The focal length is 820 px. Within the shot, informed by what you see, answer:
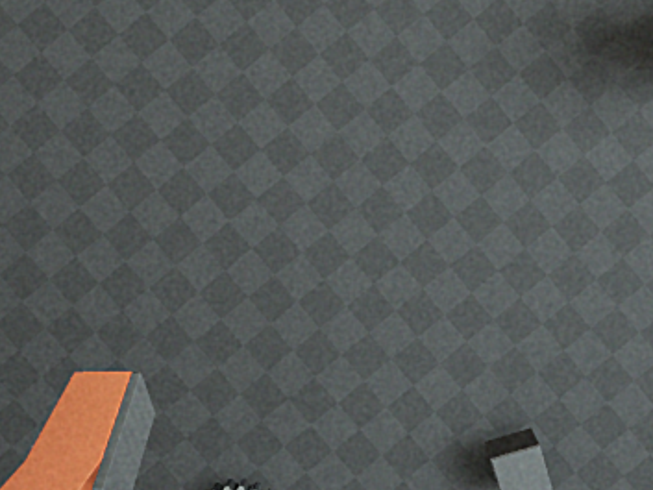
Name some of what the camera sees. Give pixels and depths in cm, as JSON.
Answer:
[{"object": "cube", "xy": [518, 466], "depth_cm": 30.4}]

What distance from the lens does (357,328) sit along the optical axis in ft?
1.056

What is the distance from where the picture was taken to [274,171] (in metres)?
0.317

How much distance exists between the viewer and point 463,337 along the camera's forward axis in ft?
1.047

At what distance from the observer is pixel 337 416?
1.072 feet

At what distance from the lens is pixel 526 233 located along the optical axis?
1.024ft

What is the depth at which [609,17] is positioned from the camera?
0.984 ft

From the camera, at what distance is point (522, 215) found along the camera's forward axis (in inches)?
12.26
